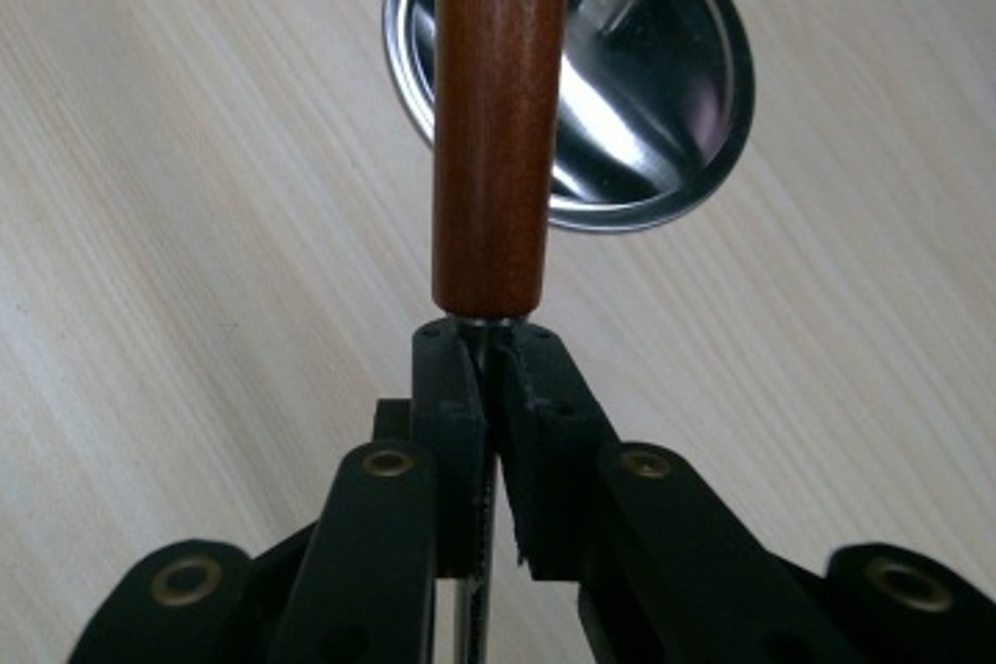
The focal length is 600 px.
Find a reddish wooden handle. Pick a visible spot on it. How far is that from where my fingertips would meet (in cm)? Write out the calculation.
Where the fingertips would meet: at (475, 366), depth: about 11.2 cm
Reddish wooden handle: at (496, 153), depth: about 8.3 cm
Ahead = object depth - fingertip depth = 8.3 - 11.2 = -2.9 cm
Right of the fingertips: about 0.1 cm
Down from the fingertips: about -3.1 cm
Total distance = sqrt(ahead^2 + right^2 + down^2) = sqrt((-2.9)^2 + 0.1^2 + (-3.1)^2) = 4.2 cm
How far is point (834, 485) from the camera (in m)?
0.212
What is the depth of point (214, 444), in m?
0.173
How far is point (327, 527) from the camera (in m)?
0.061
